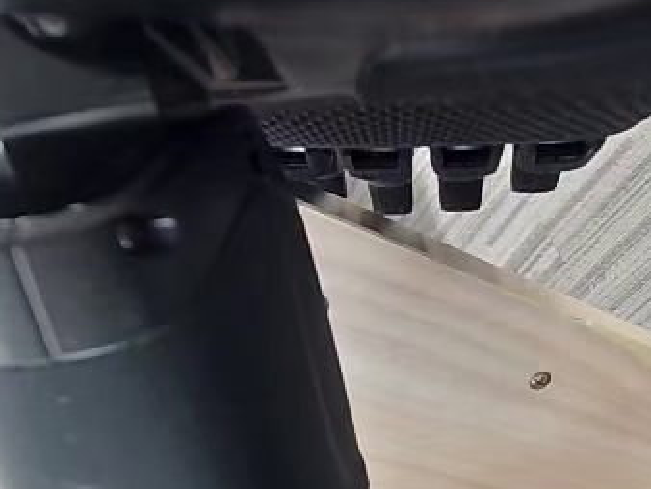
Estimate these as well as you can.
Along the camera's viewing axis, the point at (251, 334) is 5.6 cm out.
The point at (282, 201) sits 6.8 cm from the camera.
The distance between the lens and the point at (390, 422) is 17.5 cm.
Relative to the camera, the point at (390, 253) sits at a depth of 14.8 cm.
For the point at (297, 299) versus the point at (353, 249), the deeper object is the point at (353, 249).
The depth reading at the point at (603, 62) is 5.2 cm.
